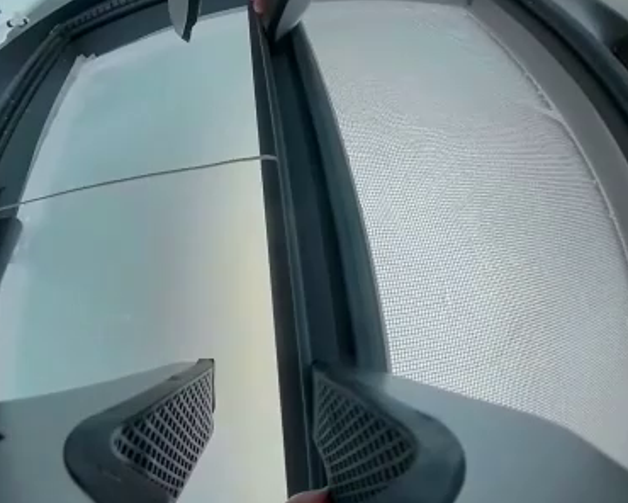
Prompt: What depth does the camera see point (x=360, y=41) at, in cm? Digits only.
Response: 28.7

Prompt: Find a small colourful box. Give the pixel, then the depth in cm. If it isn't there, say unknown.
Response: unknown

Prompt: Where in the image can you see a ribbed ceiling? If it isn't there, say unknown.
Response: unknown

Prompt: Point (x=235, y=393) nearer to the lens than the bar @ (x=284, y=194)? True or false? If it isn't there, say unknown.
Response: False

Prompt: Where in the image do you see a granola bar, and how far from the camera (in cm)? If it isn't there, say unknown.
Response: unknown

